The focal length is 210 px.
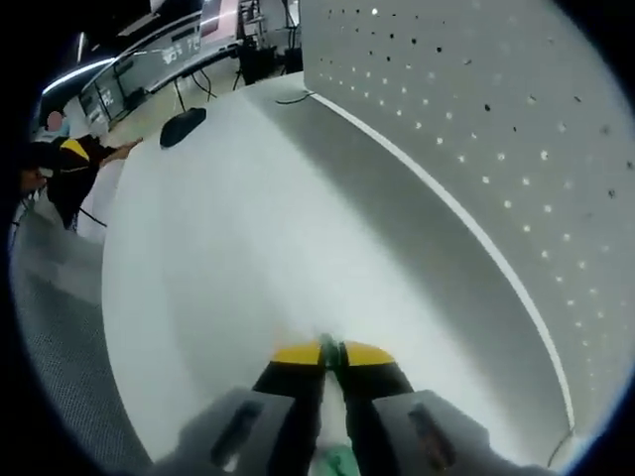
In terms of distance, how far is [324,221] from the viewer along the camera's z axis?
0.165 m

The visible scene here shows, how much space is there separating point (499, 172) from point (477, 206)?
0.133 feet

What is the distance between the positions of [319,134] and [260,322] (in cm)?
21.0

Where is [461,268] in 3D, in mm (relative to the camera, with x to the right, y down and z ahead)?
(105, 20, 144)

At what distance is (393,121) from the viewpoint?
179 millimetres

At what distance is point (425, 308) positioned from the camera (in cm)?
13.1

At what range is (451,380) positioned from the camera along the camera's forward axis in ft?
0.340

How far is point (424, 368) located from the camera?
110 mm

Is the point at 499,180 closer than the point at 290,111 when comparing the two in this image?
Yes

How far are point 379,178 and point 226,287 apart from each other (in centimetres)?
16.1

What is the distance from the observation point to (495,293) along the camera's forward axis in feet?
0.434

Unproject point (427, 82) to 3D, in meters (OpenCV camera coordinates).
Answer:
(0.077, -0.129, 0.118)

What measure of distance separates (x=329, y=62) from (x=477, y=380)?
36.6 cm

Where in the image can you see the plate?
(516, 129)

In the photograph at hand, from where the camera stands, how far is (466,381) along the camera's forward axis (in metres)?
0.102

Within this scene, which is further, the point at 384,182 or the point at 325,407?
the point at 384,182

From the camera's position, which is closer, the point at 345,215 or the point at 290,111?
the point at 345,215

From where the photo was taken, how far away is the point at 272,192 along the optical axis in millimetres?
180
